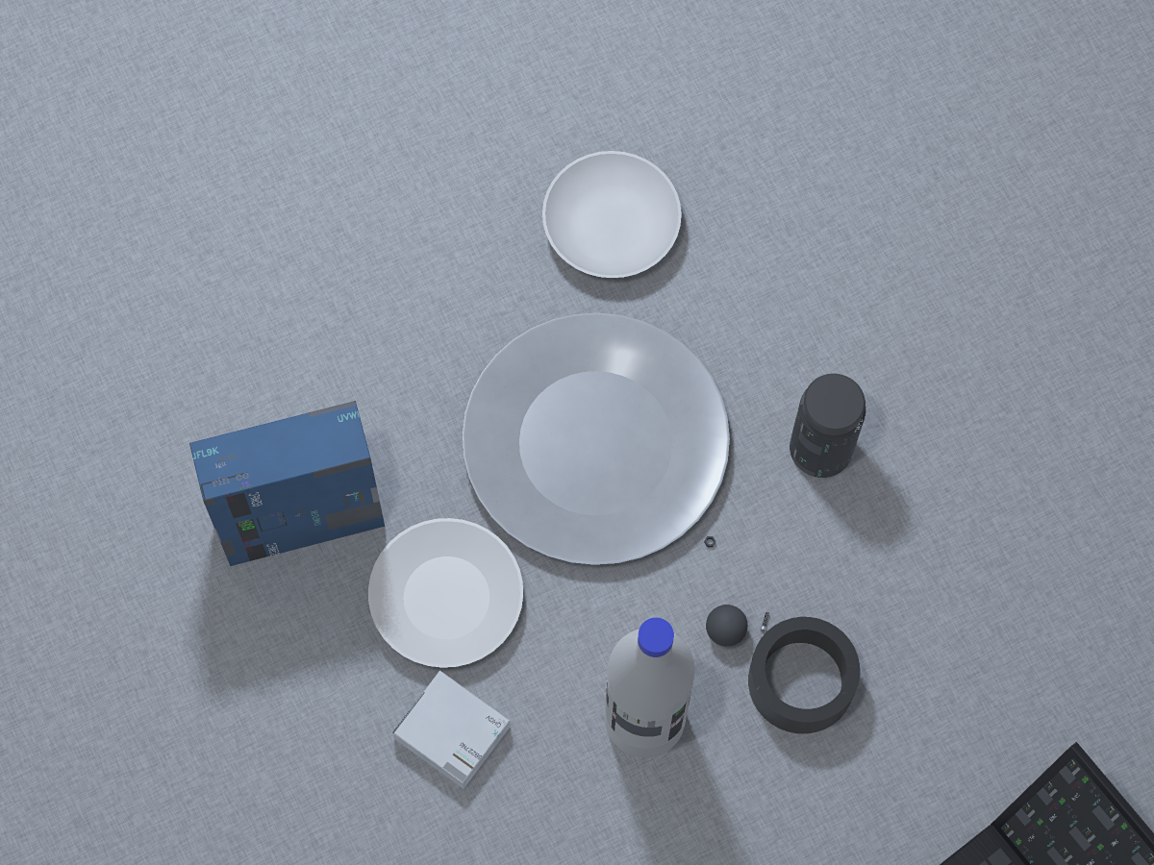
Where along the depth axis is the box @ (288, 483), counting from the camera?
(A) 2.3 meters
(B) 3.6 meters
A
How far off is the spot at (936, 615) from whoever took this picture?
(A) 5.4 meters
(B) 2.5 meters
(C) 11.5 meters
B
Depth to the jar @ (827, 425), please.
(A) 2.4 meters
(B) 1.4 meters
A
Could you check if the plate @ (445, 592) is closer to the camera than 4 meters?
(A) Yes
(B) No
A
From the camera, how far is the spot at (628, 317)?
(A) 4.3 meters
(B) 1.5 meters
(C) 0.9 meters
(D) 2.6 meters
D
